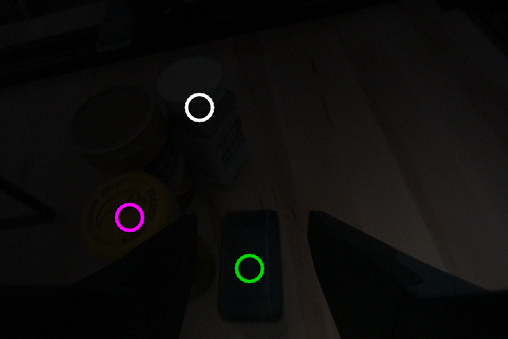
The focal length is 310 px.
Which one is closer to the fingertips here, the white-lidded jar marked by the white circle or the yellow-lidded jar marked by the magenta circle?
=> The yellow-lidded jar
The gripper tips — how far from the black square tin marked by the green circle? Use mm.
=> 51 mm
